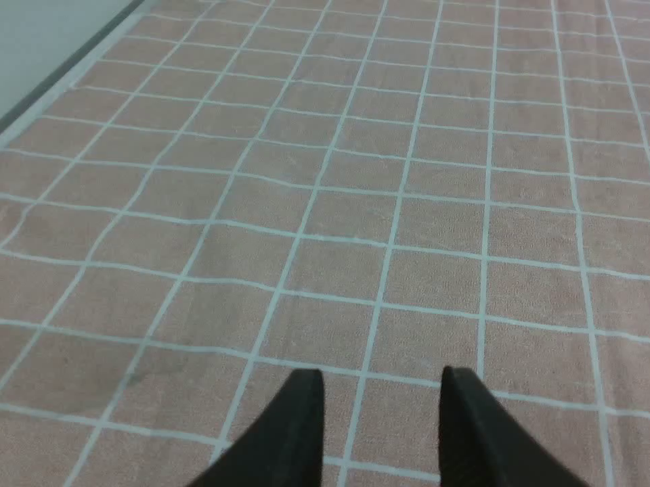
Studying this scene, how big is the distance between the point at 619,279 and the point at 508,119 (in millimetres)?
146

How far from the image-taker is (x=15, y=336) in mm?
272

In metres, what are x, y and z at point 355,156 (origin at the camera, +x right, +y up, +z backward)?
(0.018, 0.052, -0.367)

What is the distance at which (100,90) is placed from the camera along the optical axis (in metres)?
0.427

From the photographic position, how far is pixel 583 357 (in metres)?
0.255

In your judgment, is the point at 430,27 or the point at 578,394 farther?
the point at 430,27

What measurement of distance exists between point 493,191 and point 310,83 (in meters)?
0.163

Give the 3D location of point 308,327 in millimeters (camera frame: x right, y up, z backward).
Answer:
(-7, -37, -271)

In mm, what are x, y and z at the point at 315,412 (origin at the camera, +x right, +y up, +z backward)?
(-2, -29, -104)

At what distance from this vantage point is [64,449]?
0.232 m

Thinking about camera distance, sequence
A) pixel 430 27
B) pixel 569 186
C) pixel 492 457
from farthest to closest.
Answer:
pixel 430 27
pixel 569 186
pixel 492 457

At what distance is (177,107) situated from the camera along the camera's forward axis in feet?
1.346

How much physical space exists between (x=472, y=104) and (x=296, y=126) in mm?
120

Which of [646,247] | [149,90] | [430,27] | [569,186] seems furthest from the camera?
[430,27]

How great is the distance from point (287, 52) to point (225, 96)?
0.074 meters

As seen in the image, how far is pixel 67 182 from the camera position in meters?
0.352

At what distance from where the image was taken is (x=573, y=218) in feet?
1.056

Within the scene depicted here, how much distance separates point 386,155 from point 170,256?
14.0 cm

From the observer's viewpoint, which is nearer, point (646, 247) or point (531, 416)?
point (531, 416)

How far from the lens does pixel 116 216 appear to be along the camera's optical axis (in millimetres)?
330

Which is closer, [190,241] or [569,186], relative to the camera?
[190,241]

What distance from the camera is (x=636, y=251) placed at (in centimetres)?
30.2

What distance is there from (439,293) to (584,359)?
0.225 feet
